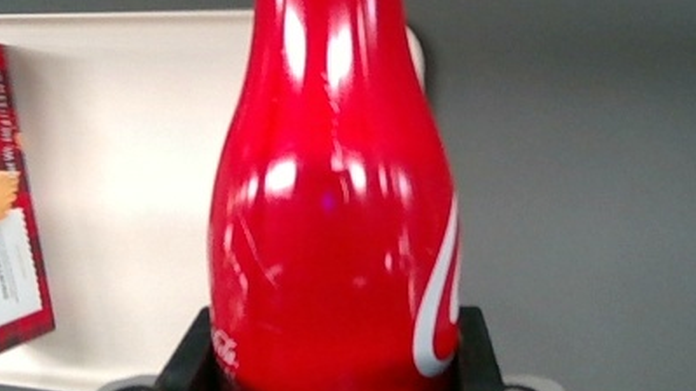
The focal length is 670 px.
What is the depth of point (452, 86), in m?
0.43
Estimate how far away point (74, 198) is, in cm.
47.8
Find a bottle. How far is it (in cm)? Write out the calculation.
Pixel: (334, 234)
Endpoints: (218, 169), (449, 169)
Size in the image = 449 − 218 = 231 px
True size ≈ 4.3 cm
Depth = focal length × true size / size in the image = 670 × 4.3 / 231 = 12.5 cm
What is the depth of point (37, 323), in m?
0.46
